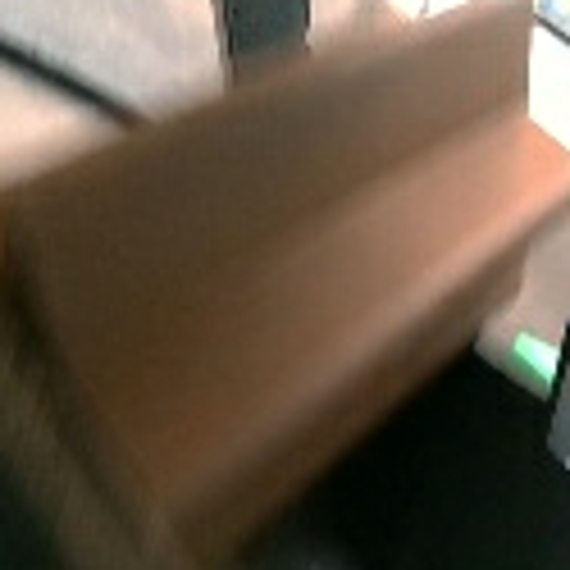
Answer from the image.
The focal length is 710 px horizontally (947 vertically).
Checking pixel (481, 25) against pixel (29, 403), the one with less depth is pixel (29, 403).
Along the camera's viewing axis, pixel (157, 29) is 41.0cm out.
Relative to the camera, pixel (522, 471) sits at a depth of 14.2cm.
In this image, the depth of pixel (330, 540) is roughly 16.3cm.
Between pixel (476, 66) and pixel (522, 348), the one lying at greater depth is pixel (522, 348).
